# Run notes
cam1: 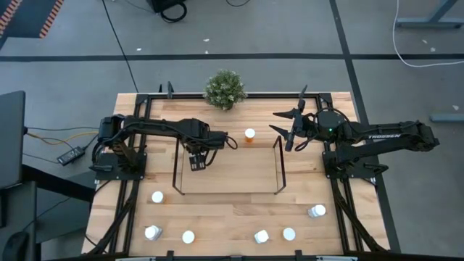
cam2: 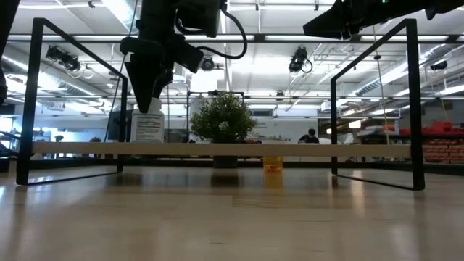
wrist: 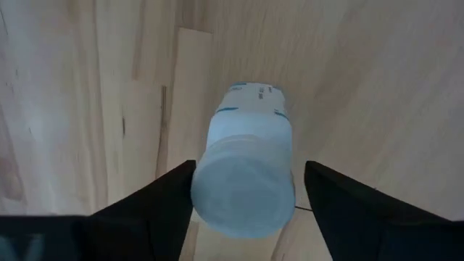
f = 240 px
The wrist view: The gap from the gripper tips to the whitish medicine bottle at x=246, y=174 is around 0.9 inches.
